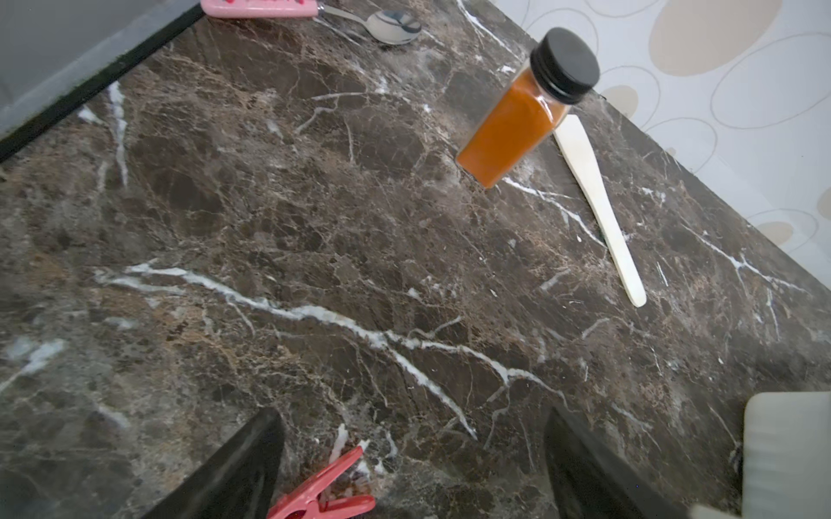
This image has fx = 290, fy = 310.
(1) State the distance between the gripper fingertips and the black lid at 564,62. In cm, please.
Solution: Something like 19.7 cm.
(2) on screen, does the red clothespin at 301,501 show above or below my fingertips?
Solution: In the image, the red clothespin at 301,501 is below the fingertips.
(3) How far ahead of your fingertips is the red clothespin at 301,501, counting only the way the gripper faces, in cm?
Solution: 1.6 cm.
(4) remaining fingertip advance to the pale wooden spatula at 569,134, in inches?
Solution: The pale wooden spatula at 569,134 is 11.4 in ahead.
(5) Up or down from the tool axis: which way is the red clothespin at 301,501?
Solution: The gripper should go down.
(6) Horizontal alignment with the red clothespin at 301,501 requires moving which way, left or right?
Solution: I'm going with left.
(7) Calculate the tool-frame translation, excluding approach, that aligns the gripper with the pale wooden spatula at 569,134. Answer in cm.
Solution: Shift 17.8 cm right and 5.7 cm up.
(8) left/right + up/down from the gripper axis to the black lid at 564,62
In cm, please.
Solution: Shift 8.9 cm right and 10.7 cm up.
